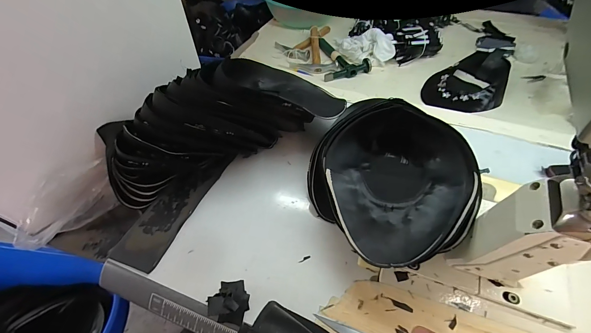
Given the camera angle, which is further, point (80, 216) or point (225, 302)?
point (80, 216)

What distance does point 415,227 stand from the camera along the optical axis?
0.33m

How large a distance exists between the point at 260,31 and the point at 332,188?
2.594ft

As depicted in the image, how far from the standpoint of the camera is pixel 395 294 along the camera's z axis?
0.34 meters

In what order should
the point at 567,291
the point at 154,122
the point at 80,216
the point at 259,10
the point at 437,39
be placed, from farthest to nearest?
1. the point at 259,10
2. the point at 437,39
3. the point at 80,216
4. the point at 154,122
5. the point at 567,291

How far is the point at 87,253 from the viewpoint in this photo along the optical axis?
17.70 inches

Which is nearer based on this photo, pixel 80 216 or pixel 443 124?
pixel 443 124

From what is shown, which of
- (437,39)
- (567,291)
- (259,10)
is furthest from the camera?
(259,10)

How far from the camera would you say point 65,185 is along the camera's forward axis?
18.02 inches

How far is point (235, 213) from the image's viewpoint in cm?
42.1

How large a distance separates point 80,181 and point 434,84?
0.82 metres

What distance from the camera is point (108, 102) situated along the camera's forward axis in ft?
2.01

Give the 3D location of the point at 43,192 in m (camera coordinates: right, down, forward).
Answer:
(-0.397, 0.041, 0.425)

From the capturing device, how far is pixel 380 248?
0.33 meters

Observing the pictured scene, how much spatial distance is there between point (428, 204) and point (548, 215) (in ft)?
0.42

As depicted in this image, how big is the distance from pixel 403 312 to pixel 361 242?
0.313ft

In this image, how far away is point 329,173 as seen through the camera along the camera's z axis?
15.21 inches

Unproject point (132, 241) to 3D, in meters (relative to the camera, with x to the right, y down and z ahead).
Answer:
(-0.237, 0.108, 0.391)

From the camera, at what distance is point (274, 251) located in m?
0.38

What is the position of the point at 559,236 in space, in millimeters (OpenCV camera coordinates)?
(210, 55, 215)

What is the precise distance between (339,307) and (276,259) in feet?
0.34

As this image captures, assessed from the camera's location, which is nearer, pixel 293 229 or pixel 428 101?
pixel 293 229

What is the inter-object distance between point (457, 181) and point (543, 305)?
165 mm
